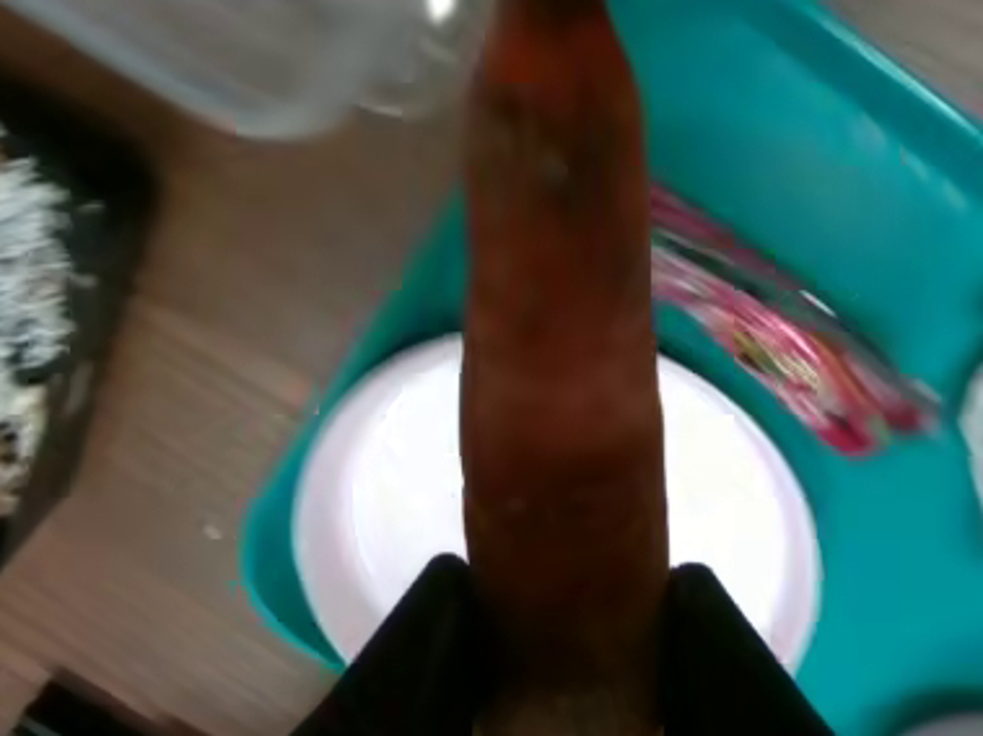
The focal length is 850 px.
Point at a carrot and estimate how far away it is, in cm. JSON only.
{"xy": [558, 395], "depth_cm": 7.8}
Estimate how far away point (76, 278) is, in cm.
30.5
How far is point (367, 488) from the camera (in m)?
0.31
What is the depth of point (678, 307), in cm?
27.9
